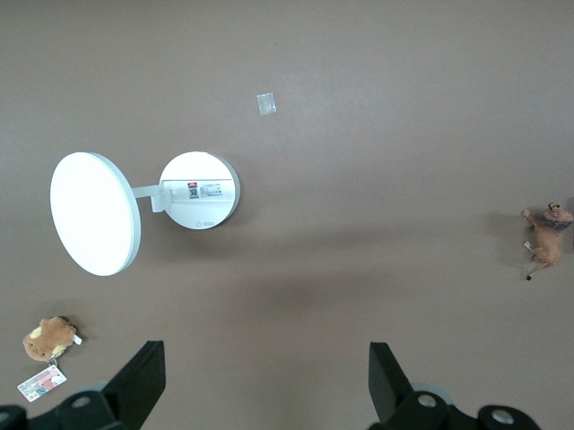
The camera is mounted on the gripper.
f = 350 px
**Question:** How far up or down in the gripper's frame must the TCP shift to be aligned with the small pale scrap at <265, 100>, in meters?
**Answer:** up: 0.209

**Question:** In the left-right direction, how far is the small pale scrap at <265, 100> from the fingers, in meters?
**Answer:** left: 0.027

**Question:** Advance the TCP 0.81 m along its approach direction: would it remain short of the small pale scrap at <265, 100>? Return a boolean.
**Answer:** False

